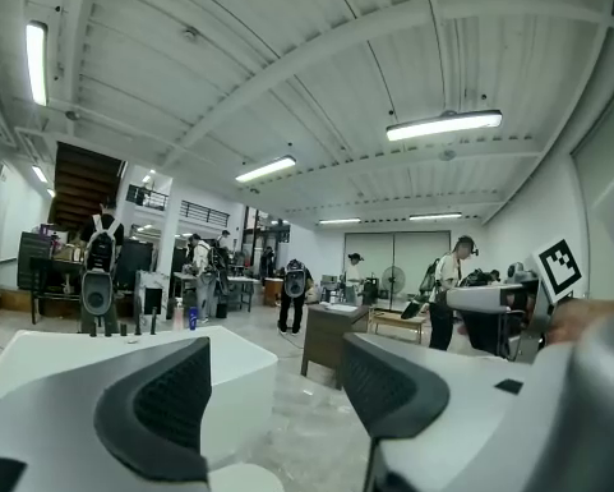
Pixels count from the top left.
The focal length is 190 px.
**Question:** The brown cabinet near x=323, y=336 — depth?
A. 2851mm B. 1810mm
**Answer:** B

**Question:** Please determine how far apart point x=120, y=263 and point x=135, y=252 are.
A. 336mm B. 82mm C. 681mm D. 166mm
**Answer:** A

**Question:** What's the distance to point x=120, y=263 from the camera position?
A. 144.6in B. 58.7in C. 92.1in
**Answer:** C

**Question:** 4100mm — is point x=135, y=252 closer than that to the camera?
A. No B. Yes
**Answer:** B

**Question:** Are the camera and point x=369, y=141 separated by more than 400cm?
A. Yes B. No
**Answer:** B

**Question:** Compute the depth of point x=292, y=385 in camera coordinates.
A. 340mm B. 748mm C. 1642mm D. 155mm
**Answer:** C

